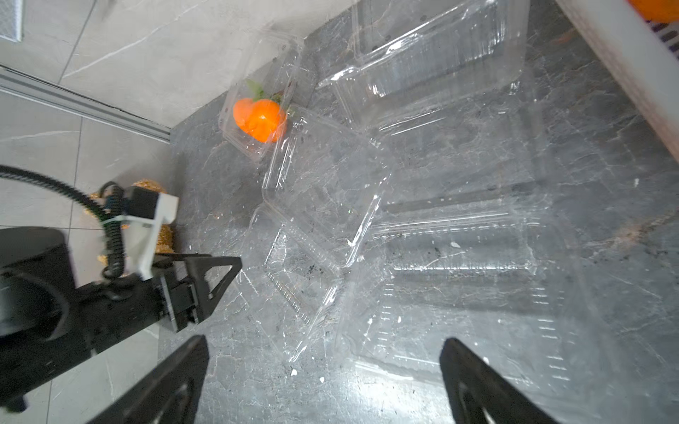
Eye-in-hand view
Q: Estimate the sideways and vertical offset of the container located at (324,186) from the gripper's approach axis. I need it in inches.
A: 0.3 in to the left, 1.5 in down
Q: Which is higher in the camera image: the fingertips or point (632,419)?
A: the fingertips
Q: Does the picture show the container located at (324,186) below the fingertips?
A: no
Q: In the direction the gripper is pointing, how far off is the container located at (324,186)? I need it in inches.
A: 10.7 in
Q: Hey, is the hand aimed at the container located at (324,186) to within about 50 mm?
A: yes
